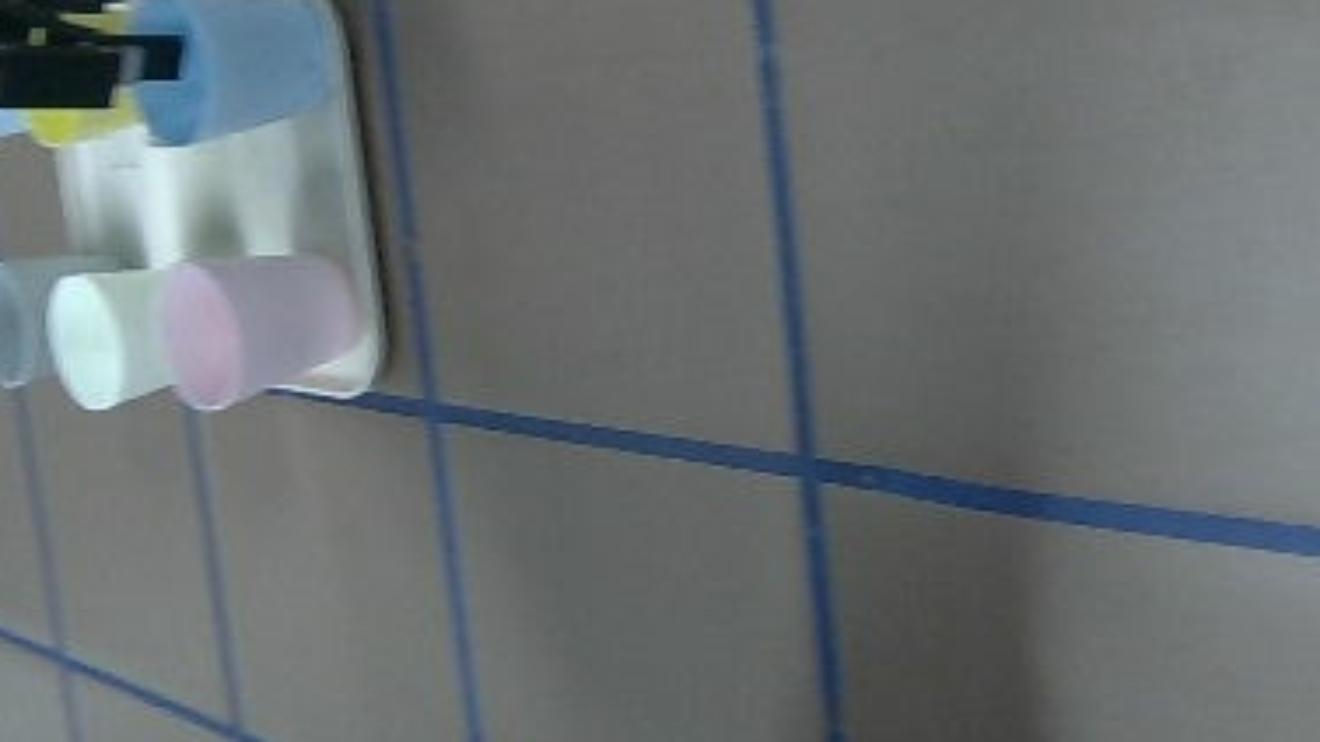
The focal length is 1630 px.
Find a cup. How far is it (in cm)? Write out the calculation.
Pixel: (246, 323)
Edges: (163, 339), (362, 320)
Size in pixels = √((362 - 163)² + (339 - 320)²) = 200 px
Physical size ≈ 10.2 cm
Distance = focal length × physical size / size in pixels = 1630 × 10.2 / 200 = 83.1 cm
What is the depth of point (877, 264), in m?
0.619
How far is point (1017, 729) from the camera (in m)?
0.612
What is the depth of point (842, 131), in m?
0.618
